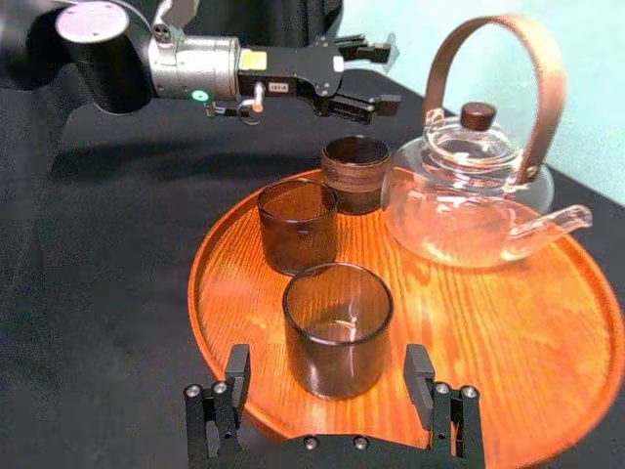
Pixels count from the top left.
The distance between the lens and point (18, 404) is 252 millimetres.
Measured point to point, point (147, 222) and point (168, 400) are 219 millimetres apart.
When point (365, 398) and point (167, 88) are compared by distance to the camera, the closer is point (365, 398).
Of point (147, 222) and point (393, 382), the shallower in depth is point (393, 382).
The distance from the camera to point (545, 86) is 242 millimetres.
Relative to the camera, point (168, 400) sits at a depth of 249 millimetres.
